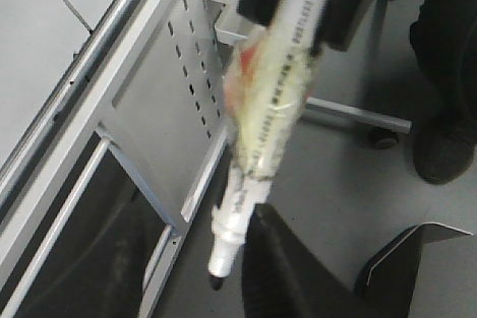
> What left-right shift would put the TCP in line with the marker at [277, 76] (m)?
right: 0.014 meters
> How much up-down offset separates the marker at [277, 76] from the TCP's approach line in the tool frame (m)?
up: 0.045 meters
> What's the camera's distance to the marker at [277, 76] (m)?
approximately 0.085 meters
